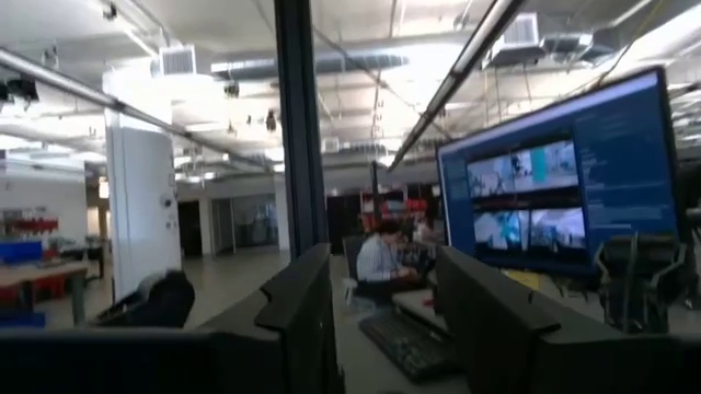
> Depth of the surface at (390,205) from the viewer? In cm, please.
532.0cm.
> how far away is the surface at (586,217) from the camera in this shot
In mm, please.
785mm.
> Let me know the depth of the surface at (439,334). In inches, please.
36.9in.
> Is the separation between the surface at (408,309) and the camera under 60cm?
No.
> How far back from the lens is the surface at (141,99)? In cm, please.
372.6cm.
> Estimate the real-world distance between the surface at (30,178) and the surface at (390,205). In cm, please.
500.1cm.
